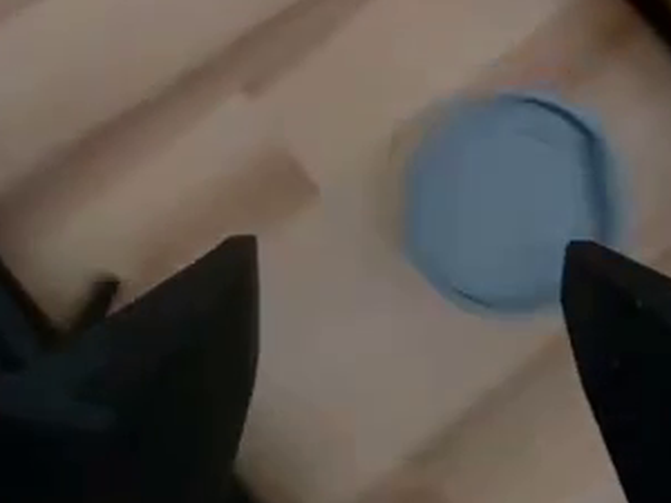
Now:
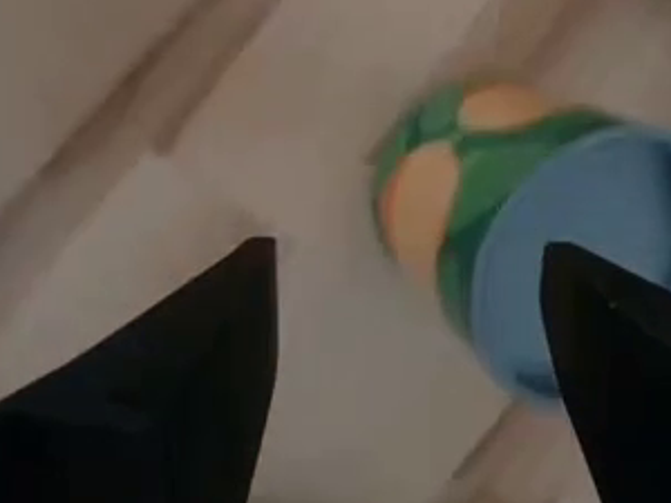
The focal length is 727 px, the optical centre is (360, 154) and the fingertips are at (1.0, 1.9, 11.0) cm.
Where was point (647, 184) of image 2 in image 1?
[573, 157]
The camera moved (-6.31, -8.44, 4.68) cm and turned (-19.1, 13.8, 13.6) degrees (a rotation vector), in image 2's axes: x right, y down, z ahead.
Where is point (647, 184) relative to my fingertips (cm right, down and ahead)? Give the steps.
Match in image 1: (573, 157)
Lens distortion: small
Without the rotation = (573, 157) rotated by (19.1, -13.8, -13.6) degrees = (365, -120)
Parallax in y = -120 - 184 = -304 px
Pixels from centre = -120 - 154 = -274 px
Depth = (focal length · move down - pixels from centre · move ahead) / parallax = (727 · (-8.44) - (-274) · 4.68) / (-304) = (-6135.88 - (-1282.32)) / (-304) = -4853.56 / (-304) = 16.0 cm
Right of the camera = (x - centre x) · depth / focal length = (647 - 360) · 16.0 / 727 = 6.3 cm
Down from the camera = (y - centre y) · depth / focal length = (184 - 154) · 16.0 / 727 = 0.7 cm
Offset = (right, down, depth) - fingertips = (6.3, 0.7, 16.0) - (1.0, 1.9, 11.0) = (5.3, -1.2, 5.0) cm
Between the fingers? no
